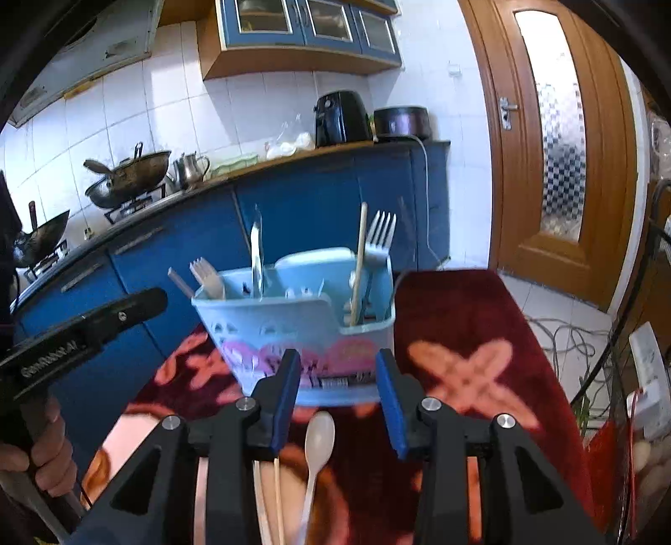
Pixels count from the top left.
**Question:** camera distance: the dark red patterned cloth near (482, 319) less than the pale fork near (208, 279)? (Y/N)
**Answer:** N

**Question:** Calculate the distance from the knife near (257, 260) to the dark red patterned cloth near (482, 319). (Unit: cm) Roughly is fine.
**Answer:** 31 cm

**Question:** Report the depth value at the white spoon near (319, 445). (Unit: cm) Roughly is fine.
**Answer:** 21 cm

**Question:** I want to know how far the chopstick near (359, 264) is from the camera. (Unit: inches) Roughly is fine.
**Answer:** 9 in

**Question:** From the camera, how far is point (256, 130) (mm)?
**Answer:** 1036 mm

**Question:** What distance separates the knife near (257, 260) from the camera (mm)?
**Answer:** 252 mm

